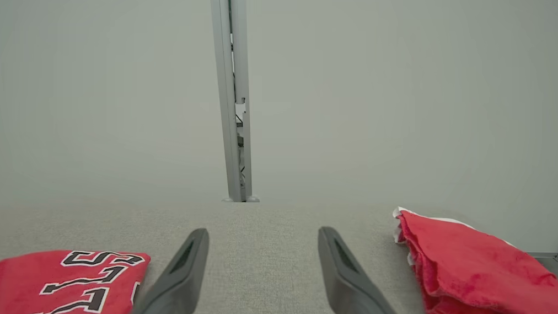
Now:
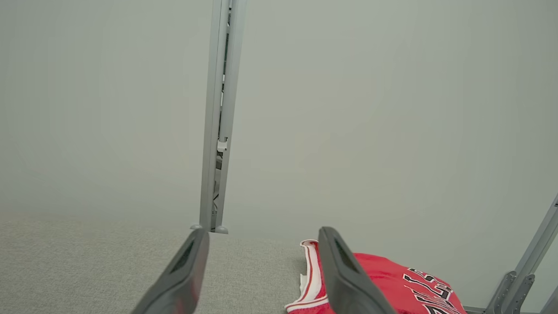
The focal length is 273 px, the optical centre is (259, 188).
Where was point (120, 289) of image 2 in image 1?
[148, 272]
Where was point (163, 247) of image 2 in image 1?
[190, 223]
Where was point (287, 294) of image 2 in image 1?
hidden
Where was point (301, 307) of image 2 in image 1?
hidden
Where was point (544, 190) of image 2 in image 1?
out of view
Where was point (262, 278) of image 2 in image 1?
[301, 245]
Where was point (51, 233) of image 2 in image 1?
[78, 223]
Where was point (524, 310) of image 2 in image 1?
out of view
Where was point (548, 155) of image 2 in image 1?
out of view
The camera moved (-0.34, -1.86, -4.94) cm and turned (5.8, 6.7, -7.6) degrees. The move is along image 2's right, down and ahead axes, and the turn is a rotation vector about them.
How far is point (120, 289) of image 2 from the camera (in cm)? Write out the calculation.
Match in image 1: (148, 272)
Lens distortion: small
Without the rotation = (148, 272) rotated by (-5.8, -6.7, 7.6) degrees = (91, 290)
Shift in x = 91 - 120 = -29 px
Pixels from centre = 91 - 259 = -168 px
Depth = (focal length * move right - pixels from centre * move ahead) / shift = (273 * (-0.34) - (-168) * (-4.94)) / (-29) = (-92.82 - 829.92) / (-29) = -922.74 / (-29) = 31.8 cm
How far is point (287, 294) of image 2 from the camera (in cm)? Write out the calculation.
Match in image 1: hidden, so can't triangulate
Depth by eye ~ 34.7 cm
